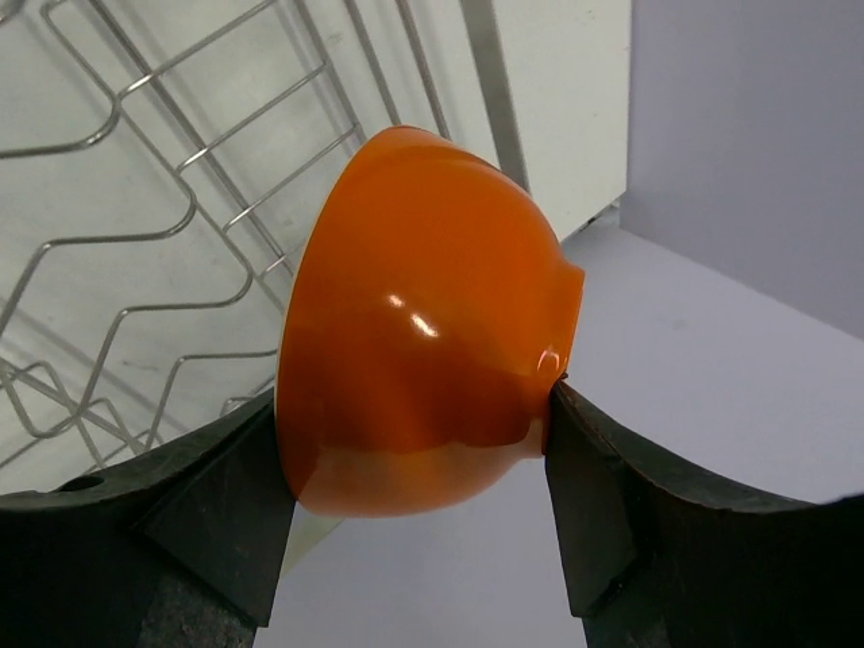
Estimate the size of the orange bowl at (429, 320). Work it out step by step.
Physical span ≈ 9.0 cm
Edge pixels: (383, 515), (472, 156)
Span in pixels = √((472 - 383)² + (515 - 156)²) = 370 px
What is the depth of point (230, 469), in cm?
9.4
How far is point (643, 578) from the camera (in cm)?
7.0
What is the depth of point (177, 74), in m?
0.20
